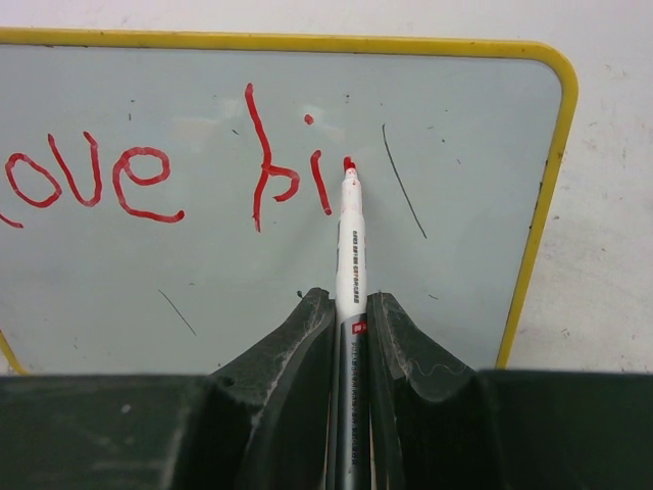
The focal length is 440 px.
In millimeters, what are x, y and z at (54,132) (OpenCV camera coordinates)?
(-118, -49, 200)

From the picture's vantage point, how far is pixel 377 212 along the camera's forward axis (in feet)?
0.637

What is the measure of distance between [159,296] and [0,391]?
223mm

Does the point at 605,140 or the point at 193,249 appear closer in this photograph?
the point at 193,249

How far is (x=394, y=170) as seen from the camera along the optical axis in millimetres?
182

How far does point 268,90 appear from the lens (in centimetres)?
17.4

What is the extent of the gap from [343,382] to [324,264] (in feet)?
0.358

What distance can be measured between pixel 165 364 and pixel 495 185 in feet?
0.703

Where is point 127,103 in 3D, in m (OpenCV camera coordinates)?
(-0.082, -0.058, 0.188)

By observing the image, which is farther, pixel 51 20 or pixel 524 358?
pixel 51 20

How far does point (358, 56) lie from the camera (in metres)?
0.161

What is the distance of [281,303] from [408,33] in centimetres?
36.5

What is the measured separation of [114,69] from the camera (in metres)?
0.181

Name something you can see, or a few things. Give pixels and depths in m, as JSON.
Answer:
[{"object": "white red-tipped marker", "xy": [350, 240], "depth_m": 0.151}, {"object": "thin dark stroke", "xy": [407, 199], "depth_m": 0.187}]

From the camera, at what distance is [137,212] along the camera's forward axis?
218mm

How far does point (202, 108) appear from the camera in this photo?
0.184m

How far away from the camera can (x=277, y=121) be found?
0.595 ft

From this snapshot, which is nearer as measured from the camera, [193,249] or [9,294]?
[193,249]
